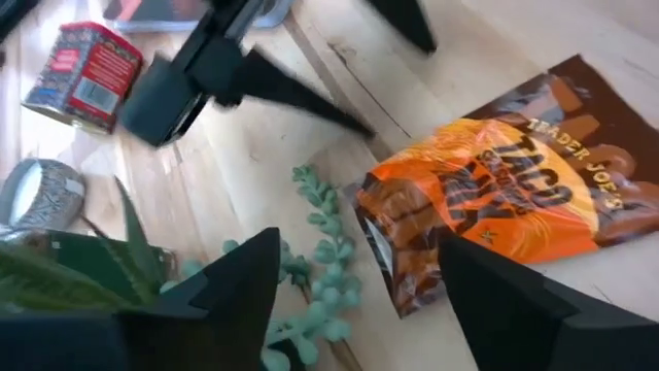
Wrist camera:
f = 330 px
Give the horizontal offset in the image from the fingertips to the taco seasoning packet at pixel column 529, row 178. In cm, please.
Probably 7.4 centimeters to the right.

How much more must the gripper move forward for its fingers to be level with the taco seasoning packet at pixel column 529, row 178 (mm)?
37 millimeters from the fingertips.

